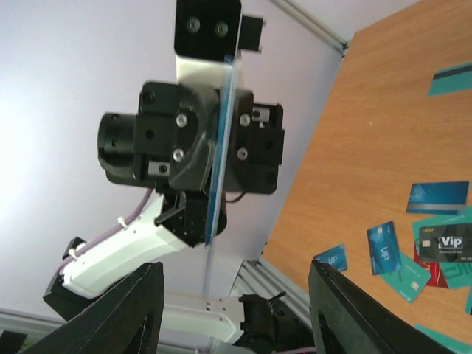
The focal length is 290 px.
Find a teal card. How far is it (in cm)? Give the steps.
Location: (408, 280)
Edges: (395, 290), (417, 264)
Span in the image = √((417 - 395)² + (290 - 264)²) = 34 px
Real span ≈ 5.2 cm
Distance from the camera = focal length · real span / span in the image = 290 · 5.2 / 34 = 44.4 cm
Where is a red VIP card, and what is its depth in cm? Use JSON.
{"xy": [436, 280], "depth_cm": 39.9}
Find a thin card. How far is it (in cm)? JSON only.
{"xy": [335, 256], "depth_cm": 57.6}
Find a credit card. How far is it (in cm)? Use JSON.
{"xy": [441, 197], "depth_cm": 43.8}
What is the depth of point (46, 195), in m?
0.657
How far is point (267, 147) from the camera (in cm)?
20.6
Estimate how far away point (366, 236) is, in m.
0.531
